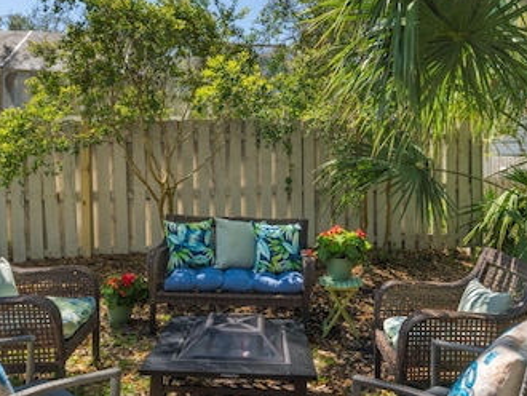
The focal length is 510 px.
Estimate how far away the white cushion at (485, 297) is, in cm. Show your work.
Endpoints: (459, 300), (513, 300)
True size ≈ 30.6 cm
Apparent size = 513 - 459 = 54 px
Distance = focal length * true size / apparent size = 510 * 30.6 / 54 = 289.0 cm
